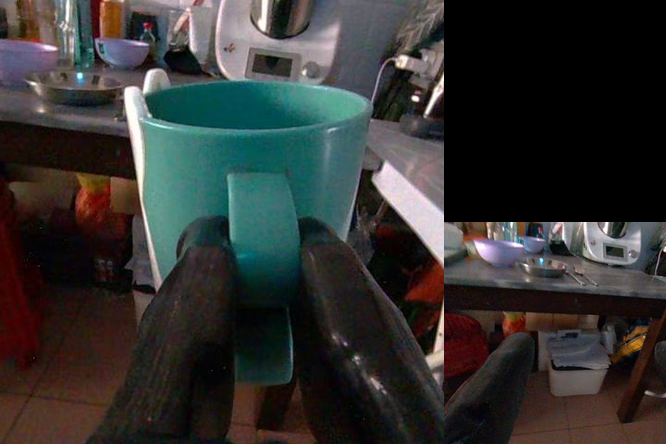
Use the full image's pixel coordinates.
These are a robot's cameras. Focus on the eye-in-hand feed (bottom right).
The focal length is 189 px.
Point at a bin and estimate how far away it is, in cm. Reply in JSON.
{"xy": [577, 372], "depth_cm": 101.8}
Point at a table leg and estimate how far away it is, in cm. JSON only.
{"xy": [644, 365], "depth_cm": 78.6}
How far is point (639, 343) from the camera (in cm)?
104.9
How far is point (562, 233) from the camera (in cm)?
100.7
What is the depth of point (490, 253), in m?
0.546
